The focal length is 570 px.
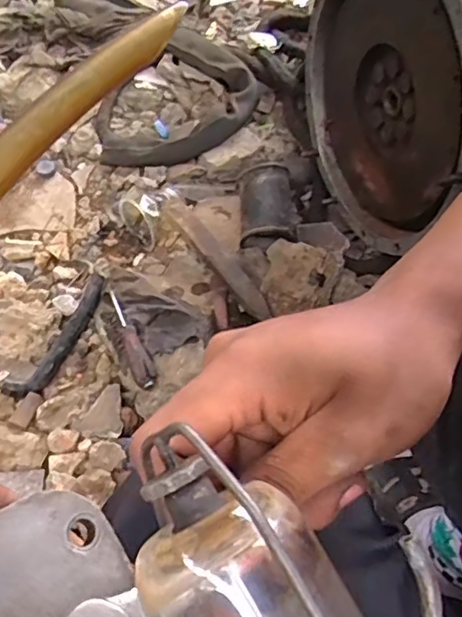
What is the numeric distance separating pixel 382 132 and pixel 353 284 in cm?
22.2

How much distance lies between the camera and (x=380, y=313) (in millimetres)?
218

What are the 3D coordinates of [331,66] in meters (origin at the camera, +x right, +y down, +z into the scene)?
(0.147, -0.357, 0.838)

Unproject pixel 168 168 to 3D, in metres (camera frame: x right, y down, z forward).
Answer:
(-0.106, -0.235, 0.948)

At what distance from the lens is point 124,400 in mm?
771

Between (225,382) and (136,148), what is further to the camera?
(136,148)

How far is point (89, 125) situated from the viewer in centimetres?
100.5

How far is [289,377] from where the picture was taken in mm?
196

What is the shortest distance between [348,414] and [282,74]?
2.826ft

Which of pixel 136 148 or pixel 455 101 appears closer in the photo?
pixel 455 101

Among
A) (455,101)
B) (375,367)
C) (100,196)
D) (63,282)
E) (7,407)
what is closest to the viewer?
(375,367)

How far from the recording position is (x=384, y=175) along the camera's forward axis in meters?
0.728

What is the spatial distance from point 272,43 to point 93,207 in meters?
0.449

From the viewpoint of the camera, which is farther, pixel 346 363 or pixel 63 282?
pixel 63 282

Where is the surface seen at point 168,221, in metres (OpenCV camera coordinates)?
(-0.097, -0.135, 0.870)

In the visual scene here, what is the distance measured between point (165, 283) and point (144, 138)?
28.2 cm

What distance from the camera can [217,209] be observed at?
919mm

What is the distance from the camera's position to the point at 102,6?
110.2 centimetres

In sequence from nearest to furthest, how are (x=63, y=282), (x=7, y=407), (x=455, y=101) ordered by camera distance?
1. (x=455, y=101)
2. (x=7, y=407)
3. (x=63, y=282)

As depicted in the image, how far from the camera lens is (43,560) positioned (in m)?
0.177

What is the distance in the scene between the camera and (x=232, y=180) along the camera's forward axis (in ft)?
3.079

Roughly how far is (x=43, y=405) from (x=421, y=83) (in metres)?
0.608

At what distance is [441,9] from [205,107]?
53.8 centimetres
